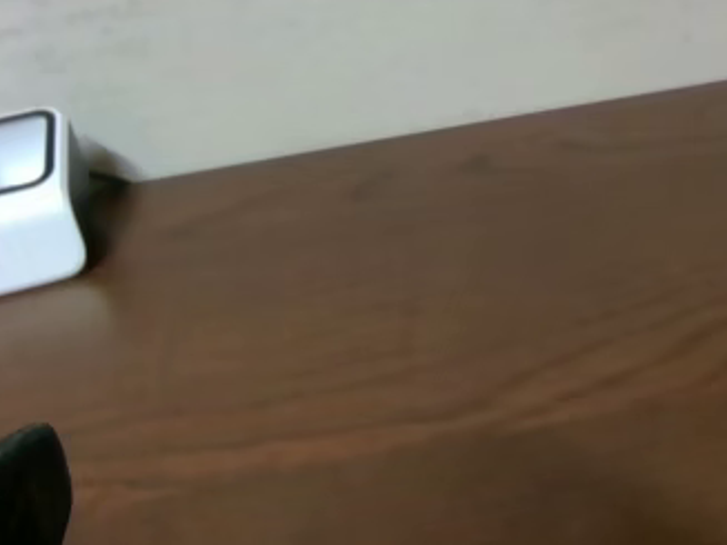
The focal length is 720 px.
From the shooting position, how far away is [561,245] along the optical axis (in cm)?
42.9

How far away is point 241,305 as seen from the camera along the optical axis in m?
0.438

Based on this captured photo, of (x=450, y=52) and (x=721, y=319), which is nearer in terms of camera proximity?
(x=721, y=319)

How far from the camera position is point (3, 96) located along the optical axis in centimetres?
56.9

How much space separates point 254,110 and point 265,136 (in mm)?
24

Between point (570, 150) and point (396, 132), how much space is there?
0.147m

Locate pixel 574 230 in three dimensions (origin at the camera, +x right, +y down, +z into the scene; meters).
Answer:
(0.132, -0.026, 0.440)

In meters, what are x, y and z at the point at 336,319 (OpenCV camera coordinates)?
(-0.014, 0.026, 0.410)

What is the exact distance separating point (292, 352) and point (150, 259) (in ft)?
0.537

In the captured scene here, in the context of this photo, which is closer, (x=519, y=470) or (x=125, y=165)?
(x=519, y=470)

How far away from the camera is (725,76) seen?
0.583 meters

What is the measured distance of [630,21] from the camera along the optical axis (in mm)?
554

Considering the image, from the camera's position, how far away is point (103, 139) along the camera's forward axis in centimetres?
59.2

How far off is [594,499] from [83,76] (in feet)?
1.572

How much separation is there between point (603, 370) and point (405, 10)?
0.332m

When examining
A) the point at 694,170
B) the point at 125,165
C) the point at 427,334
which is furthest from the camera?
the point at 125,165

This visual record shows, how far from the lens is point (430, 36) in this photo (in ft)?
1.820

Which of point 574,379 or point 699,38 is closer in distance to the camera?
point 574,379

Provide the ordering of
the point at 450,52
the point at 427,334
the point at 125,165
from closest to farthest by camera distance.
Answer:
the point at 427,334 < the point at 450,52 < the point at 125,165

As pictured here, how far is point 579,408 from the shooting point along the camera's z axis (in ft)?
1.054

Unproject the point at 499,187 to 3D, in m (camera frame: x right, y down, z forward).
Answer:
(0.096, -0.060, 0.500)

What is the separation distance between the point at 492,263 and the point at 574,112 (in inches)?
9.06

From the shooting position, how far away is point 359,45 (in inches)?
21.94
